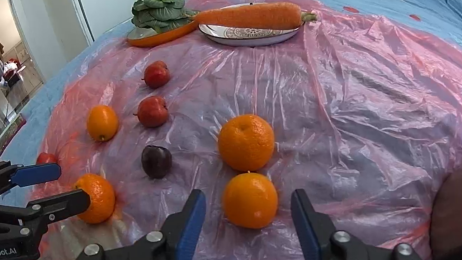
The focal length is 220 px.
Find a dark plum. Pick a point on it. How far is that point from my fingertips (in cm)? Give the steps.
Where the fingertips would meet: at (249, 198), depth: about 12.9 cm
Dark plum: at (156, 162), depth: about 17.0 cm
Ahead = object depth - fingertip depth = 17.0 - 12.9 = 4.1 cm
Right of the fingertips: about -7.6 cm
Down from the fingertips: about -1.6 cm
Total distance = sqrt(ahead^2 + right^2 + down^2) = sqrt(4.1^2 + (-7.6)^2 + (-1.6)^2) = 8.8 cm
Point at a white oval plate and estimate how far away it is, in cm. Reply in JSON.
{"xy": [233, 38], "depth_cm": 31.6}
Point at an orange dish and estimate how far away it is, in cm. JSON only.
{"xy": [154, 38], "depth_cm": 36.0}
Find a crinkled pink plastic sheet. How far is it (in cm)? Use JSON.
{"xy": [362, 97], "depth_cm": 19.9}
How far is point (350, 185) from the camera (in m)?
0.148
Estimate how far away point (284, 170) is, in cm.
16.6
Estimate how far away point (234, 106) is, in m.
0.216
